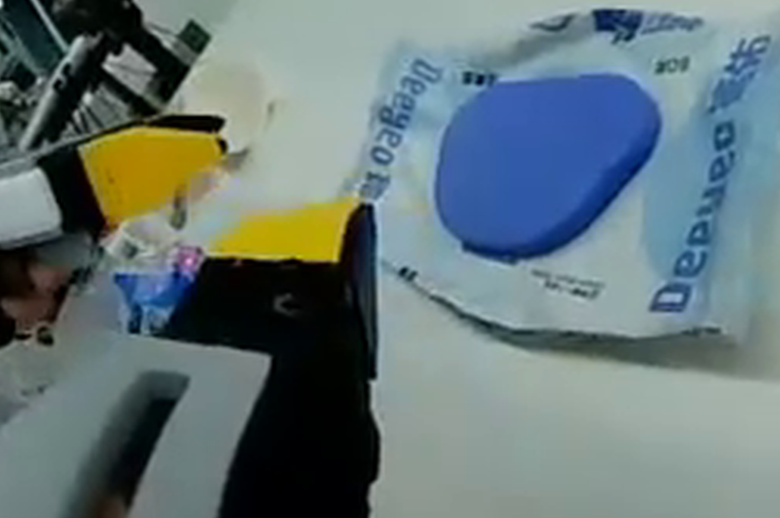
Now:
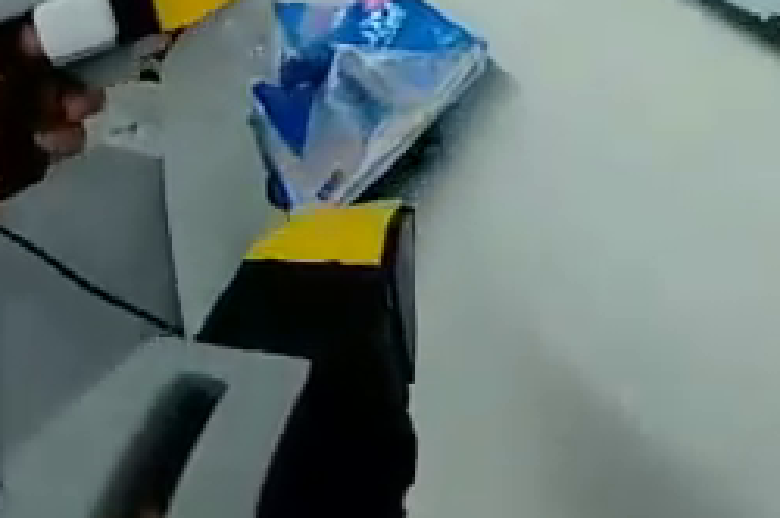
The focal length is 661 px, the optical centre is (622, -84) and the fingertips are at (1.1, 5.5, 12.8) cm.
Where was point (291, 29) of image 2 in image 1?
[129, 296]
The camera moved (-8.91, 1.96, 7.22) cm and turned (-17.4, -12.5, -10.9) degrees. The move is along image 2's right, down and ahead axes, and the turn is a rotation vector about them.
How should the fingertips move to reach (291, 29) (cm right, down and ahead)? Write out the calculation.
Same point in image 1: (129, 296)
Lens distortion: too large to triangulate
Depth by eye ≈ 28.8 cm
Right of the camera ≈ -16.0 cm
Down from the camera ≈ 5.5 cm
Offset = (right, down, depth) - fingertips = (-16.0, 5.5, 28.8) - (1.1, 5.5, 12.8) = (-17.1, 0.0, 16.0) cm
If I closed now, would that point be between the fingertips? no
